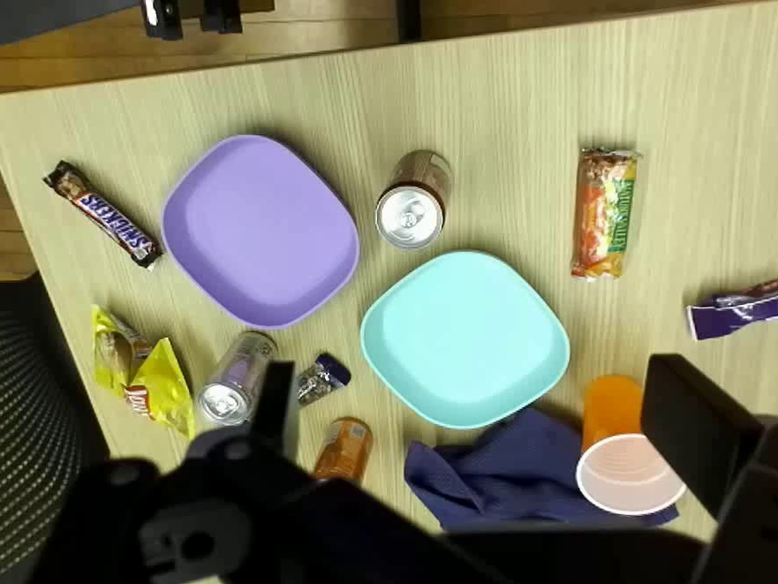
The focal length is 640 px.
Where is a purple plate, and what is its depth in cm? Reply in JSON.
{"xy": [256, 223], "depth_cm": 66.1}
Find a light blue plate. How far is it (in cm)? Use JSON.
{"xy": [464, 338], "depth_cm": 67.5}
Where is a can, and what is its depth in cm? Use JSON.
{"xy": [412, 200], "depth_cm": 50.9}
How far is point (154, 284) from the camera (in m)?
0.73
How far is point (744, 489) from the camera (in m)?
0.09
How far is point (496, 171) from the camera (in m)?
0.59
